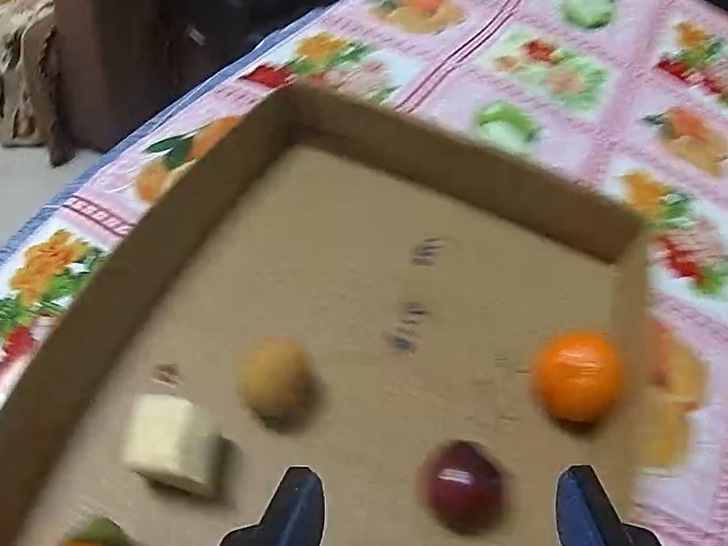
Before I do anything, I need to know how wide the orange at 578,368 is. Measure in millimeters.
~35mm

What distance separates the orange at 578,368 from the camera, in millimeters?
~208mm

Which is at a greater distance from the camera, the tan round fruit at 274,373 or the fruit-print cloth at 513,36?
The fruit-print cloth

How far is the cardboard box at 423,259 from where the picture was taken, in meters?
~0.258m

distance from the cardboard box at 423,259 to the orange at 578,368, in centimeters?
~9.2cm

